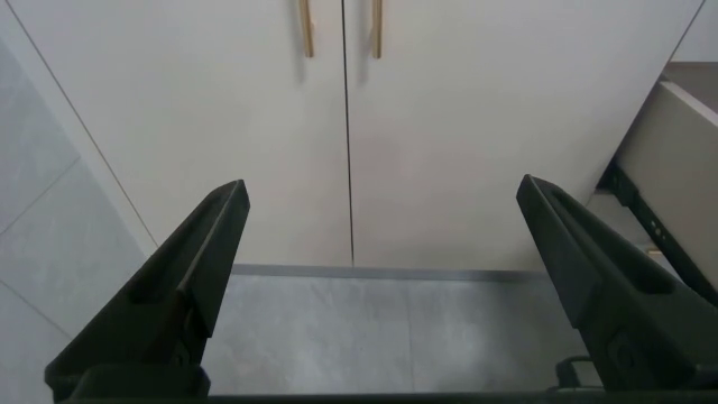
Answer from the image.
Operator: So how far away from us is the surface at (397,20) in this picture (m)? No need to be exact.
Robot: 0.42m.
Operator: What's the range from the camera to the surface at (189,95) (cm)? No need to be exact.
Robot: 49cm.
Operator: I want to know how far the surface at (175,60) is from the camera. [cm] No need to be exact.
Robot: 46cm.
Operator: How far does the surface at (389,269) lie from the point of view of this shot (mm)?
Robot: 774mm.
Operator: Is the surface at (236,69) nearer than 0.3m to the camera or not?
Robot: No.
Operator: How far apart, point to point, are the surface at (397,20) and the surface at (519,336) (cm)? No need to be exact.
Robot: 63cm.
